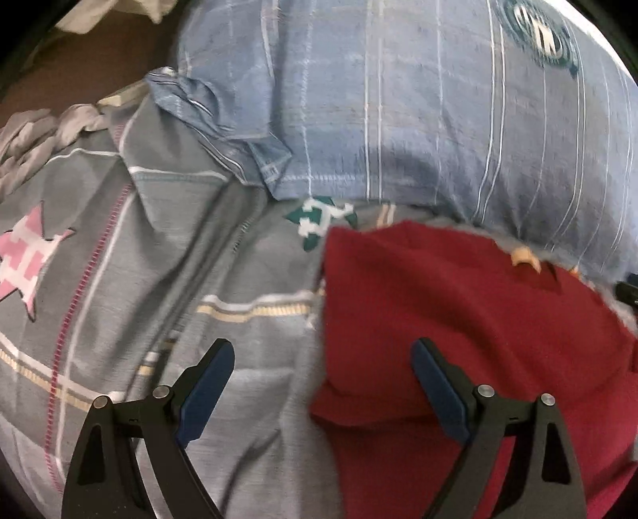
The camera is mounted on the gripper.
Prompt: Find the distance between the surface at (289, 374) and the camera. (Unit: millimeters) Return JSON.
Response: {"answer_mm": 144}

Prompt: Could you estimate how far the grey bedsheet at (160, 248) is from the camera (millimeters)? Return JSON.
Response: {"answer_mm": 161}

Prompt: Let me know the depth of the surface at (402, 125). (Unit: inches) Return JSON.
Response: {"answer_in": 8.7}

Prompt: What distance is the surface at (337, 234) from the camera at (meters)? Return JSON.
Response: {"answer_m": 0.201}

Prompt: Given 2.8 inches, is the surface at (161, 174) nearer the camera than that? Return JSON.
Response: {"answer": false}

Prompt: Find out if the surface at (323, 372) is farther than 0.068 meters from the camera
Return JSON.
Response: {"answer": true}

